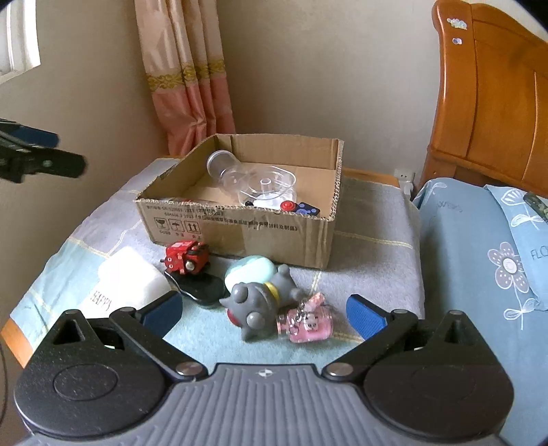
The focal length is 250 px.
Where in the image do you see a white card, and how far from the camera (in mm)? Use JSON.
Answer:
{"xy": [126, 278], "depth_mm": 250}

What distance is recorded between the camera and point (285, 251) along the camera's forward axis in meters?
0.288

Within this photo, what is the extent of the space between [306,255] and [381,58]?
0.793m

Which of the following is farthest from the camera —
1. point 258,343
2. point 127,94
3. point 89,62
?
point 127,94

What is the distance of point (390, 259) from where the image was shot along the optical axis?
0.303 m

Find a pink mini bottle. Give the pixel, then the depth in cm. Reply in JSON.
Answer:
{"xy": [308, 325], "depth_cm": 21.8}

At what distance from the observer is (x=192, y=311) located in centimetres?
26.7

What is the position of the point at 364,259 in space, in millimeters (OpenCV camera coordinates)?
(125, 31, 306)

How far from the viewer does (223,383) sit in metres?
0.052

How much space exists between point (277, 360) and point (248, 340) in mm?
36

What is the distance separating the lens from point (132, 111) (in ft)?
2.128

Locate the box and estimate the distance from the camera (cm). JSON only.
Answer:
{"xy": [260, 234], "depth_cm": 28.0}

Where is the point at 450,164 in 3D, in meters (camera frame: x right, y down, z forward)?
(0.565, -0.216, 0.605)

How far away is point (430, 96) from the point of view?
64.9 cm

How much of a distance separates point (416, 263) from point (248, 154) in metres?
0.361

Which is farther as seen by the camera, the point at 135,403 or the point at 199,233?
the point at 199,233

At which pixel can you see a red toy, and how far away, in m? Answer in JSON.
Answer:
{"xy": [187, 257], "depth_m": 0.275}

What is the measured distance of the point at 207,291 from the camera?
0.273m

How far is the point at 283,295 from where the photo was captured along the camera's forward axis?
0.239 metres

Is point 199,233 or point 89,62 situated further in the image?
point 89,62

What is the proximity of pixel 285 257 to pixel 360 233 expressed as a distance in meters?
0.125

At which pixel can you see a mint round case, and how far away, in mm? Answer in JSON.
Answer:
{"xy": [250, 270], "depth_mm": 279}
